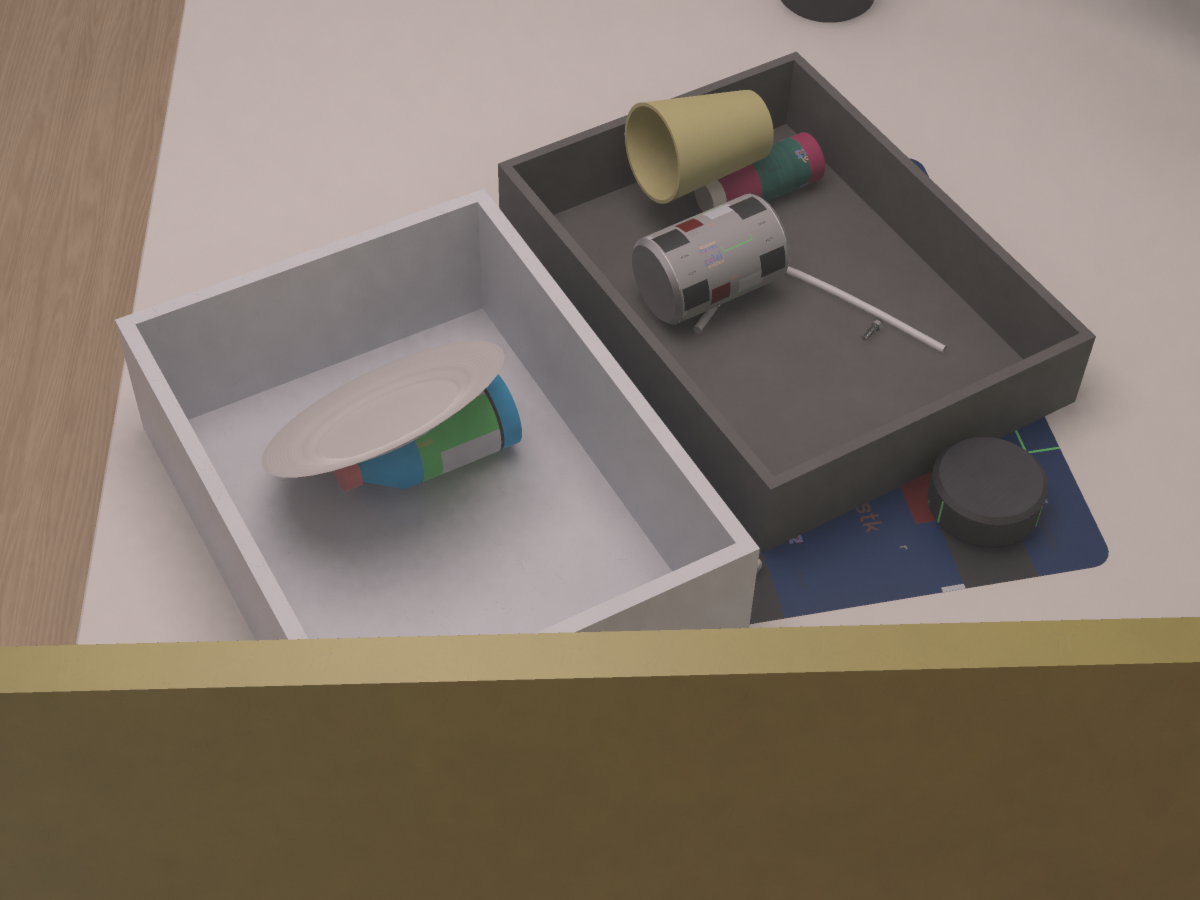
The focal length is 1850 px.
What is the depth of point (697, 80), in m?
1.720
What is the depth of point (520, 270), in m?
1.400
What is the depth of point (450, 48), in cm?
174.5
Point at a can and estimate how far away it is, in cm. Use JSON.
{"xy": [987, 491], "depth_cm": 136.2}
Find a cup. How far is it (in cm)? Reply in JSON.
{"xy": [699, 140], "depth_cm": 149.6}
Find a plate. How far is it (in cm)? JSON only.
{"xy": [383, 409], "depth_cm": 136.3}
